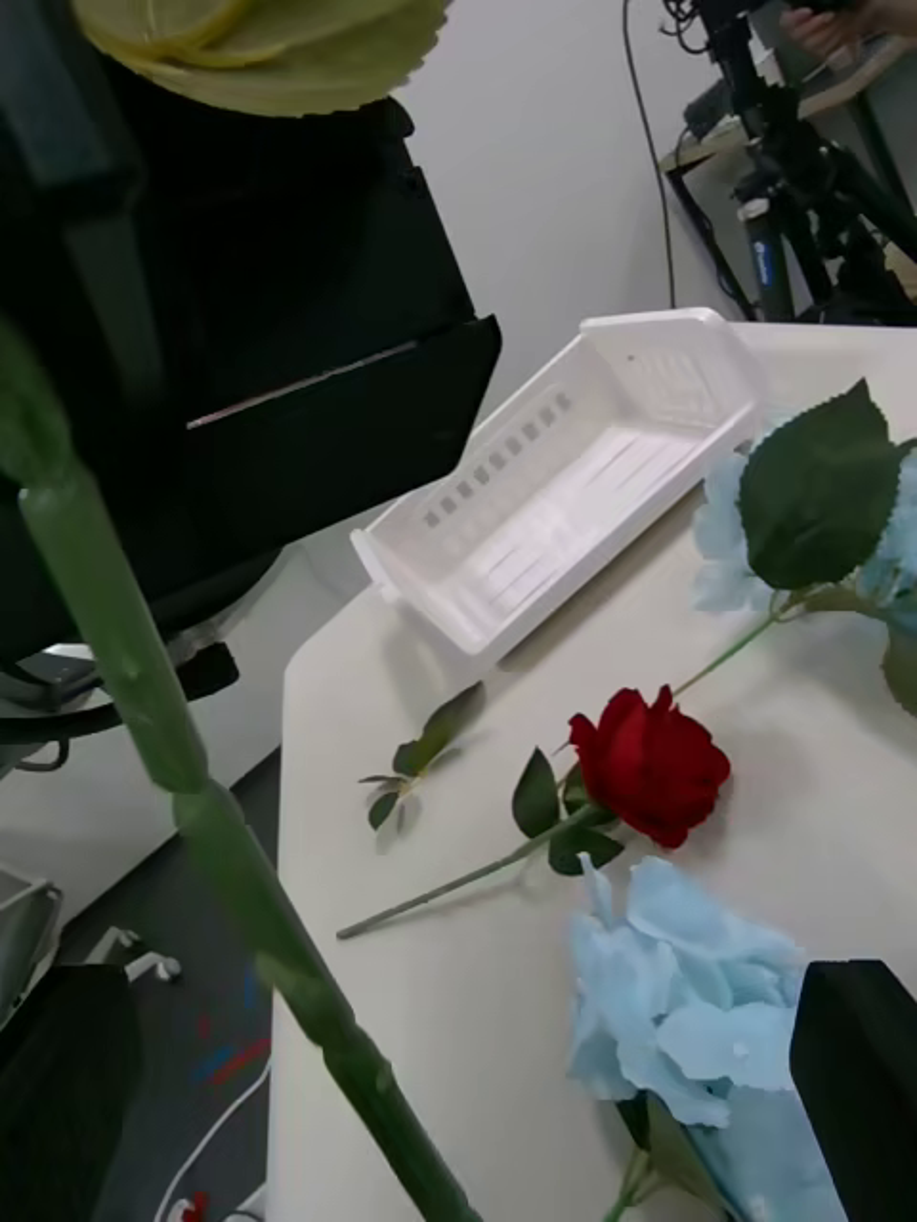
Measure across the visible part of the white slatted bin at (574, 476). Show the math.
Real size ≈ 35.3 cm
Edge pixels: (415, 611), (726, 325)
Size in the image = √((726 − 415)² + (611 − 325)²) = 423 px
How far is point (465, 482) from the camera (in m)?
0.85
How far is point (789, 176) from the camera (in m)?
0.94
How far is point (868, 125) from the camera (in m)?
1.49
